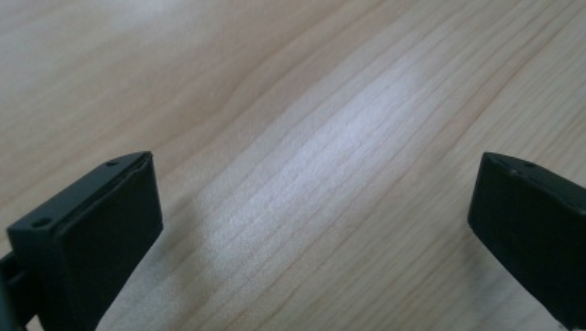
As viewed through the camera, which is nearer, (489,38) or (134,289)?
(134,289)

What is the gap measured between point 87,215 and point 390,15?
138 mm

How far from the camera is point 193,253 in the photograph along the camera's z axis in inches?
4.01

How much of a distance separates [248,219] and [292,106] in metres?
0.046

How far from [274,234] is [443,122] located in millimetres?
75

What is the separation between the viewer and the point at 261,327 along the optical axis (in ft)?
0.306

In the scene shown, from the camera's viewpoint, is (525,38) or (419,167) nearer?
(419,167)

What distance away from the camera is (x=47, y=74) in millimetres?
130

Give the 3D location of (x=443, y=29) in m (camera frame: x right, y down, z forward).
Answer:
(0.065, -0.059, 0.136)

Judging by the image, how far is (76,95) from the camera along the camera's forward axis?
126mm

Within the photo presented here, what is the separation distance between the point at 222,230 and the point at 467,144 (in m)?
0.093

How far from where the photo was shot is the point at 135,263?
0.246 feet

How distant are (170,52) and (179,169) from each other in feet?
0.177

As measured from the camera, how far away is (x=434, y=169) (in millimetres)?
112

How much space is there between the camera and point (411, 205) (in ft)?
0.350

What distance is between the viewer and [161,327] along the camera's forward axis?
9.4 cm

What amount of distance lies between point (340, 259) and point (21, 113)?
0.133m

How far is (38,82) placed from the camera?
5.04 inches

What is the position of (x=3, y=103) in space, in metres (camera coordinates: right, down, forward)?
(-0.114, -0.024, 0.124)

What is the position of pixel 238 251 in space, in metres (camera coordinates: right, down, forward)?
(-0.018, 0.028, 0.102)

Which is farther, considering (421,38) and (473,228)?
(421,38)
